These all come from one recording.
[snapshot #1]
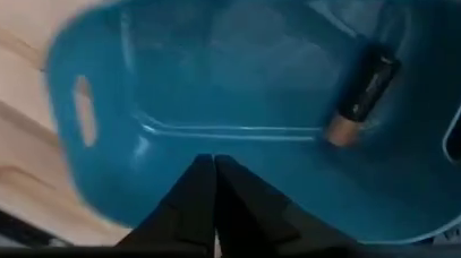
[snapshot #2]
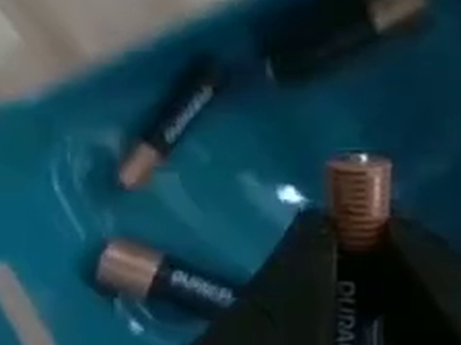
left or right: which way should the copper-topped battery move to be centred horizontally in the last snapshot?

Left.

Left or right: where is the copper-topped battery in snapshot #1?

Right.

